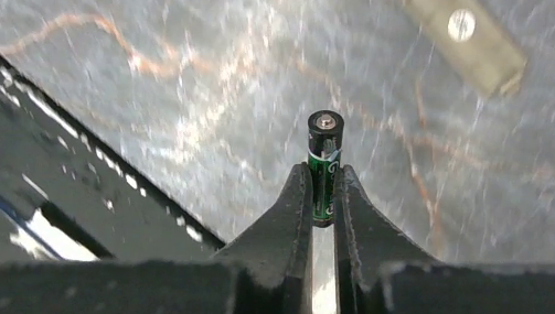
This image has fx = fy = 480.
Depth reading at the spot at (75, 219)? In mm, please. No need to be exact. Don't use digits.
Two hundred sixty-one millimetres.

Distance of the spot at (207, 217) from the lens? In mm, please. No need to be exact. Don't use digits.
Two hundred forty-two millimetres.

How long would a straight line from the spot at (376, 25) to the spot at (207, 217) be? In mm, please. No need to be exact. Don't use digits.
One hundred twenty-three millimetres.

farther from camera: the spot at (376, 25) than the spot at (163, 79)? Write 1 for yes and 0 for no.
0

